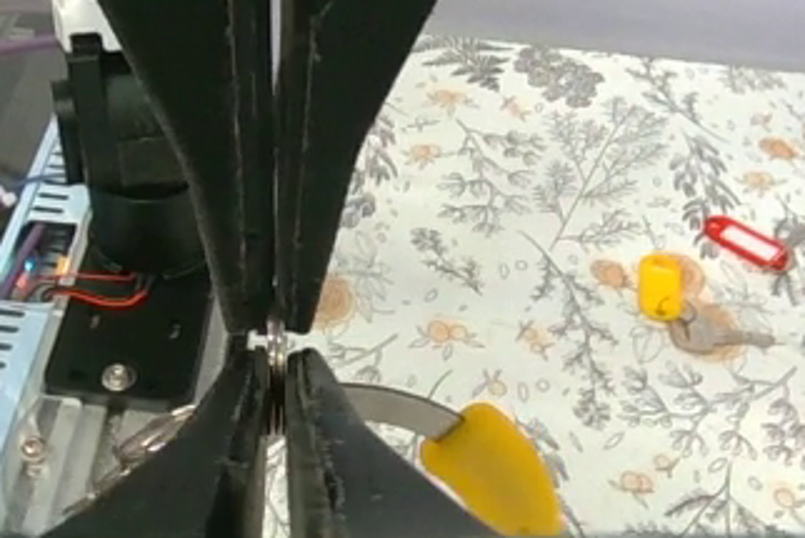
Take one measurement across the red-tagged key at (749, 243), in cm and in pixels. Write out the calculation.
Actual size ≈ 4.8 cm
Edges: (705, 222), (788, 263)
Size in pixels = √((788 − 705)² + (263 − 222)²) = 93 px
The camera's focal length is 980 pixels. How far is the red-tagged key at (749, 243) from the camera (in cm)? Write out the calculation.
Distance = focal length × actual size ÷ size in pixels = 980 × 4.8 ÷ 93 = 50.6 cm
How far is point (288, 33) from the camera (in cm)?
10.7
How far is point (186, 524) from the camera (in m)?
0.082
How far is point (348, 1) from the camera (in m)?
0.099
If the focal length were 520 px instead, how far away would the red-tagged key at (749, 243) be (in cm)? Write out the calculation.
Distance = focal length × actual size ÷ size in pixels = 520 × 4.8 ÷ 93 = 26.8 cm
